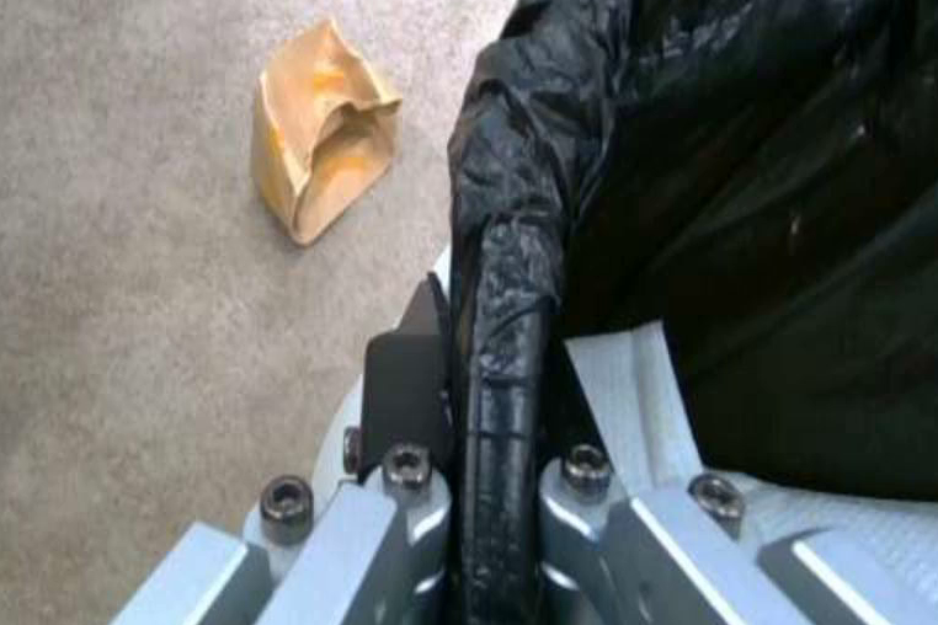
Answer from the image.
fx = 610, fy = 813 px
Do you know how wide the creased brown paper bag is?

143 millimeters

